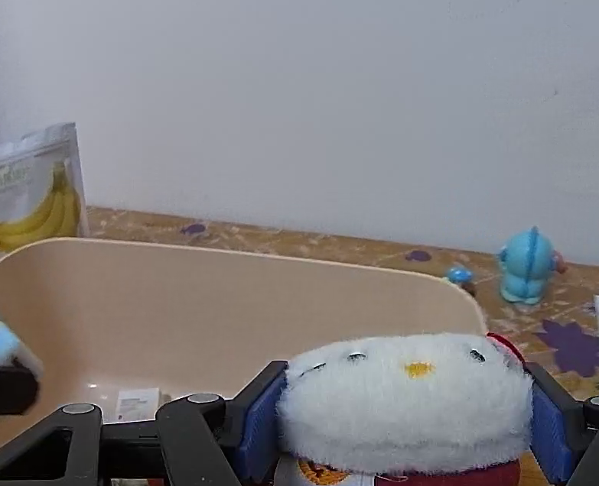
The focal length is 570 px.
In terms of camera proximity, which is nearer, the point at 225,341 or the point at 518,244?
the point at 225,341

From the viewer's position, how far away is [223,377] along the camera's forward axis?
1.199 ft

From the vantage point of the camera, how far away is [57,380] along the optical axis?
0.373 meters

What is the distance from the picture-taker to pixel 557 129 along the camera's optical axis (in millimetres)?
498

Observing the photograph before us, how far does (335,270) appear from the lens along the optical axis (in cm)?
31.6

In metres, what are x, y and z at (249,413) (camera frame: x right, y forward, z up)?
(-0.010, 0.107, -0.032)

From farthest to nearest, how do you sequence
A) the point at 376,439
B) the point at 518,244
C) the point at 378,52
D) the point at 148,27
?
the point at 148,27
the point at 378,52
the point at 518,244
the point at 376,439

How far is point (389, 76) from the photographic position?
0.523 meters

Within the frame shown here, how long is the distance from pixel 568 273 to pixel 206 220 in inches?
15.39

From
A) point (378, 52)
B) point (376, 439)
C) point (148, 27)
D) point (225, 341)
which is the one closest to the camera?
point (376, 439)

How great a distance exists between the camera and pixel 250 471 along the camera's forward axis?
0.321ft

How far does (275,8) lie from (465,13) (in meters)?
0.182

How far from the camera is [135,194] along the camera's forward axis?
66.0cm

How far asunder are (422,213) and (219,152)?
0.738ft

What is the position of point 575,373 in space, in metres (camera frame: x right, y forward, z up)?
(0.207, 0.390, -0.101)

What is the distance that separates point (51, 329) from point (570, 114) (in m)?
0.478

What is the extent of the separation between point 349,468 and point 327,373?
0.067ft

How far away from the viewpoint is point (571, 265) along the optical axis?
0.531 metres

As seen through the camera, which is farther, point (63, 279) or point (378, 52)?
point (378, 52)

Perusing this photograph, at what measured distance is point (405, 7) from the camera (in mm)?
489

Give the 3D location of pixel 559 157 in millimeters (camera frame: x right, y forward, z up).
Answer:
(249, 508, 85)

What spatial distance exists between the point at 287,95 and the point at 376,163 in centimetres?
11.3

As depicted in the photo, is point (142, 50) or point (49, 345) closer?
point (49, 345)
